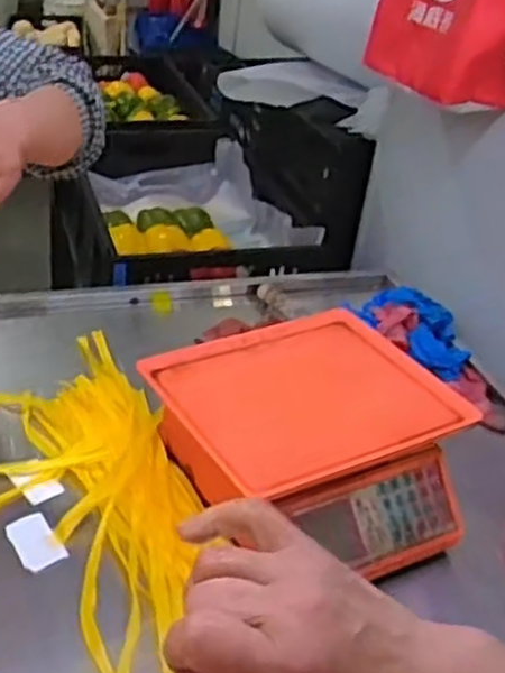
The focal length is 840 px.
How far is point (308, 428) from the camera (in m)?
0.87
